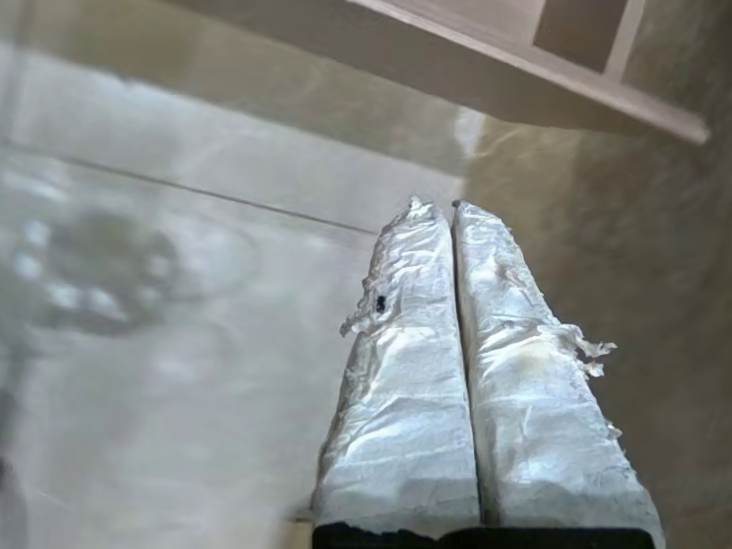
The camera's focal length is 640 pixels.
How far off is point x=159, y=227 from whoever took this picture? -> 745 mm.
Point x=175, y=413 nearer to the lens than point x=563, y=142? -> no
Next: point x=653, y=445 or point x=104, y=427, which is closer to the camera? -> Point x=653, y=445 is nearer.
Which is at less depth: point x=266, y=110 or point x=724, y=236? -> Point x=724, y=236 is nearer.
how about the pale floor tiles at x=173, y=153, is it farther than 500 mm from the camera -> yes
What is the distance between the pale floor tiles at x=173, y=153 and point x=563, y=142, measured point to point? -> Looks like 440 mm.
